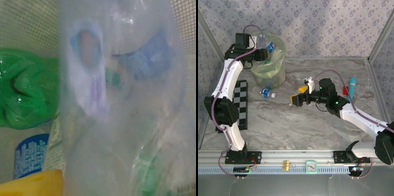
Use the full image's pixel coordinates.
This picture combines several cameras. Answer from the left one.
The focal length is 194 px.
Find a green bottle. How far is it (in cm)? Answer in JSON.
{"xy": [10, 89], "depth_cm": 13.2}
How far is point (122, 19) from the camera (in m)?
0.173
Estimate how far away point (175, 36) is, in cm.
19.4
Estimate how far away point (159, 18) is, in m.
0.186
